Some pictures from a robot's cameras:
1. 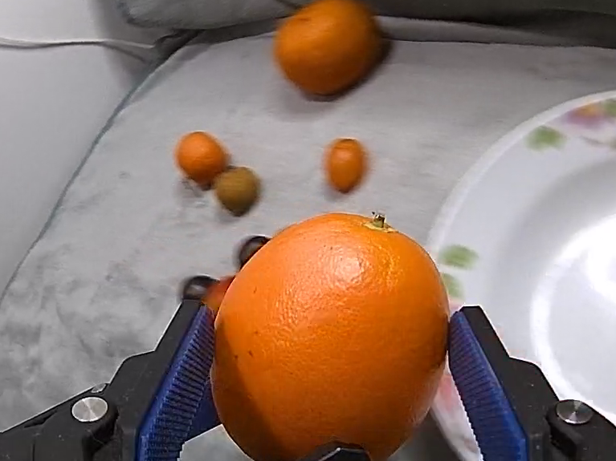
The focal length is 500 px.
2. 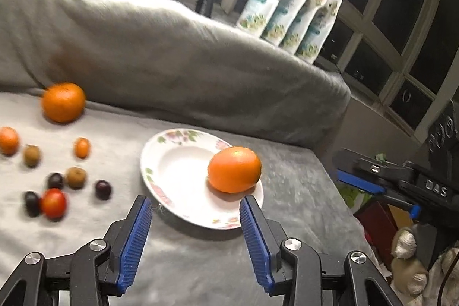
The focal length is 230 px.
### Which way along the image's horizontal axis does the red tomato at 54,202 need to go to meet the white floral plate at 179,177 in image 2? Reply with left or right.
right

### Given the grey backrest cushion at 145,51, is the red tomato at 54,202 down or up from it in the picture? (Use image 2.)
down

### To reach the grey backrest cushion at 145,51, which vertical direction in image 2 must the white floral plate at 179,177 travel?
up

